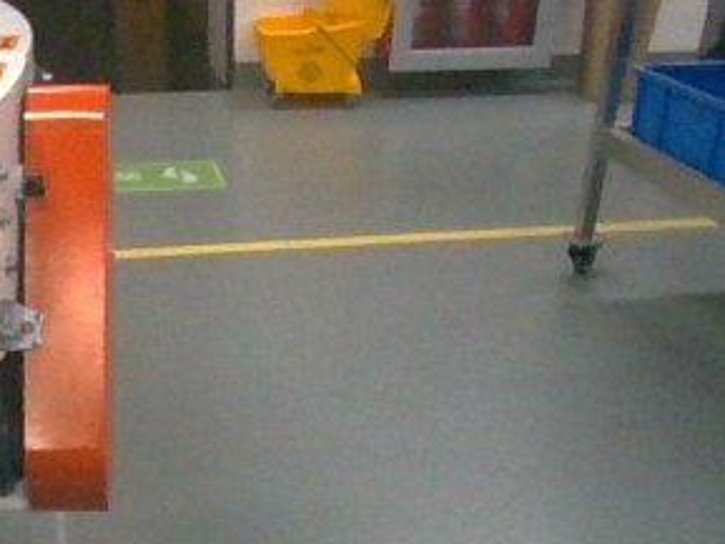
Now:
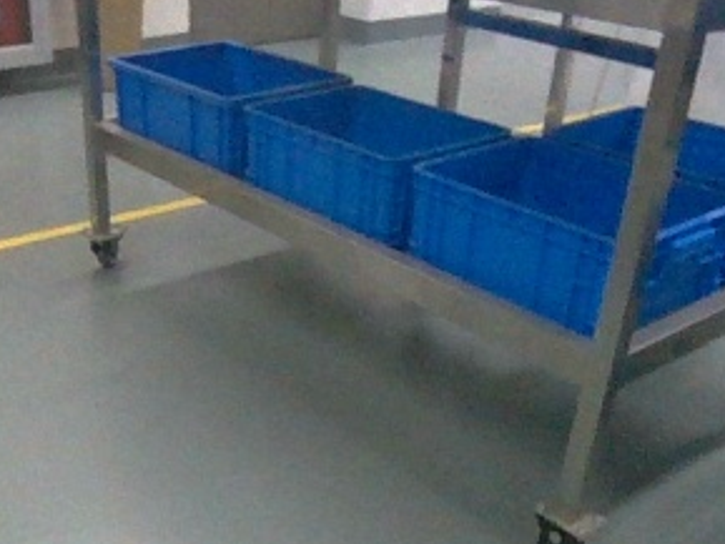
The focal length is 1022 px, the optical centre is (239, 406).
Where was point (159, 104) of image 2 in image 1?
[682, 116]
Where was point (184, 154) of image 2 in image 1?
[698, 170]
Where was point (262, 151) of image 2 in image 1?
out of view
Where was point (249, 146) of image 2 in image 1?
out of view
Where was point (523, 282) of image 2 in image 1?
out of view
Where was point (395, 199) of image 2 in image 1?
out of view
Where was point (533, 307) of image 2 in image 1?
out of view
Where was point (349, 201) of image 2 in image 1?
out of view
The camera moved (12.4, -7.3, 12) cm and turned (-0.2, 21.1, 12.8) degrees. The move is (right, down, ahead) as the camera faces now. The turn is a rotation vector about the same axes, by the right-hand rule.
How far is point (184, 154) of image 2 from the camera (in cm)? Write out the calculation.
In image 1: (698, 170)
Lens distortion: small
Corrected for the turn = (698, 170) rotated by (0.2, -21.1, -12.8) degrees = (240, 136)
Parallax in x = 240 − 184 = 56 px
Pixels from centre = 240 − 239 = 1 px
Depth = (focal length × move right − pixels from centre × move ahead) ÷ parallax = (1022 × 12.4 − 1 × 12) ÷ 56 = (12672.8 − 12) ÷ 56 = 12660.8 ÷ 56 = 226.1 cm
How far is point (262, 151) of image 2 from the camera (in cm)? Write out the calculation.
In image 1: out of view, so can't triangulate
Depth ≈ 200.2 cm
